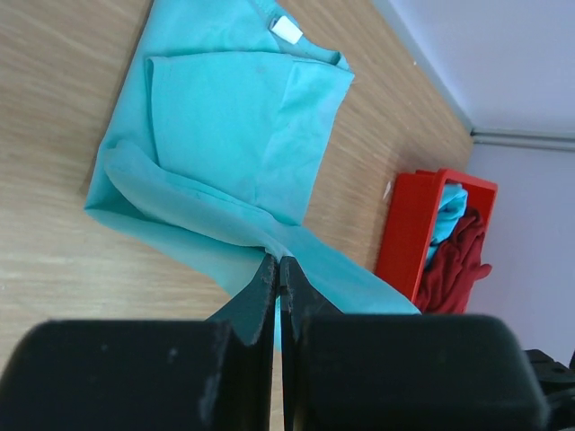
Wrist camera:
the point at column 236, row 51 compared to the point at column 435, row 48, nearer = point at column 236, row 51
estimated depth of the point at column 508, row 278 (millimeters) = 712
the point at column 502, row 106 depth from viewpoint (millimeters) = 647
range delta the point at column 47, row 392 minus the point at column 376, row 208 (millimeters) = -499
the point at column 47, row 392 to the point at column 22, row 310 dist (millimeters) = 262
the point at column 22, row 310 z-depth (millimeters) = 233
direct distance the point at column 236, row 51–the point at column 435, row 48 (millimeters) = 367
